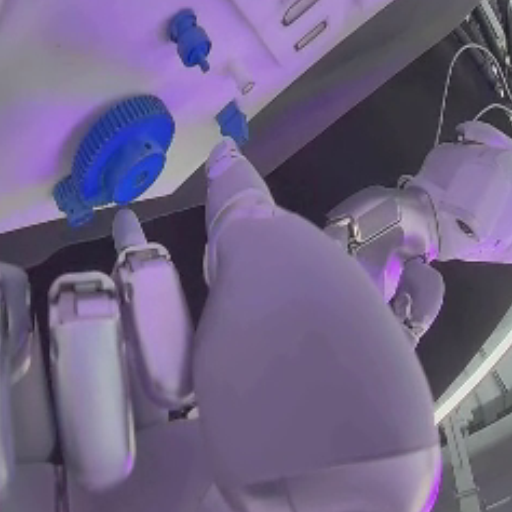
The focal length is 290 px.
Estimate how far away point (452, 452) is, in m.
1.795
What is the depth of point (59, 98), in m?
0.103
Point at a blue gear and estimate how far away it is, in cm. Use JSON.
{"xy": [119, 156], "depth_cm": 13.8}
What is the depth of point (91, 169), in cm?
13.5
